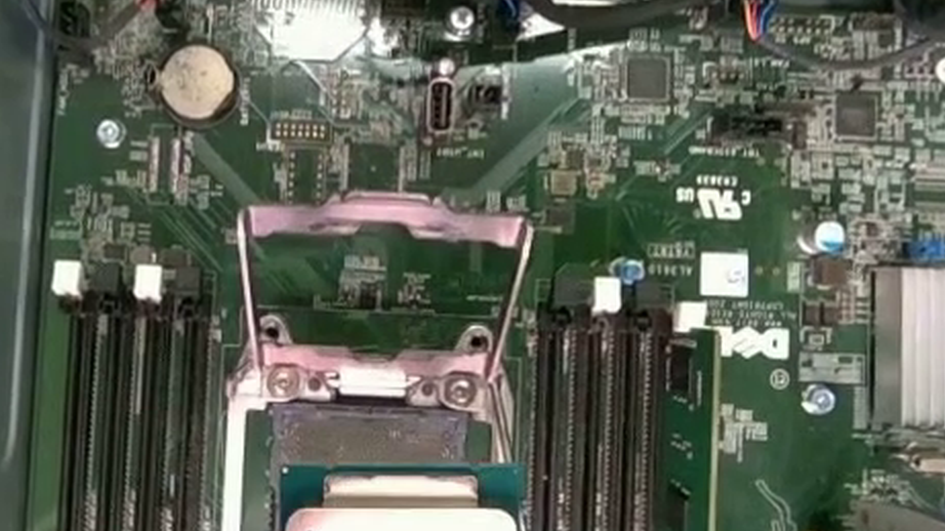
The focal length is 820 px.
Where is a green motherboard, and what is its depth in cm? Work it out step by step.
Position in the image: (712, 197)
Edges: (39, 318), (875, 344)
Size in pixels = sqrt((875 - 39)^2 + (344 - 318)^2) = 836 px
Real size: about 22.7 cm
Depth = focal length * real size / size in pixels = 820 * 22.7 / 836 = 22.3 cm
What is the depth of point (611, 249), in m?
0.22
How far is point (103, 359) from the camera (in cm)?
21.6
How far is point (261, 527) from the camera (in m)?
0.21
